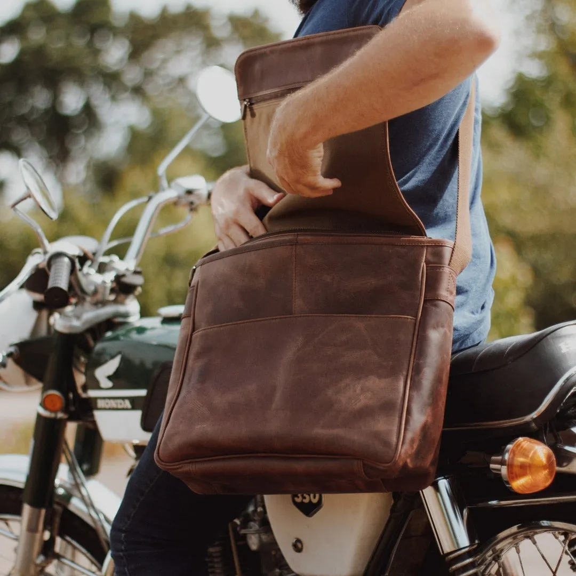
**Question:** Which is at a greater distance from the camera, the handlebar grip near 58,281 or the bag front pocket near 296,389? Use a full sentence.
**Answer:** When the handlebar grip near 58,281 and the bag front pocket near 296,389 are compared by camera distance, the farther is the handlebar grip.

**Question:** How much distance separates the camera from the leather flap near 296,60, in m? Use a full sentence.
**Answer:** The distance from the camera to the leather flap near 296,60 is 1.653 m.

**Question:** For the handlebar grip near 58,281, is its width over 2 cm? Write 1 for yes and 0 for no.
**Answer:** 1

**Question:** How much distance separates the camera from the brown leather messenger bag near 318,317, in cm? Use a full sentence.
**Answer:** The range from the camera to the brown leather messenger bag near 318,317 is 160.1 cm.

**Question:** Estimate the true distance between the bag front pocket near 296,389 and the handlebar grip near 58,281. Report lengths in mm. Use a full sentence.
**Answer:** The distance of the bag front pocket near 296,389 from the handlebar grip near 58,281 is about 813 mm.

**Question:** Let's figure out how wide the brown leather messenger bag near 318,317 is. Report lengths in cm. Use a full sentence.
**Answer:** The width of the brown leather messenger bag near 318,317 is 33.5 cm.

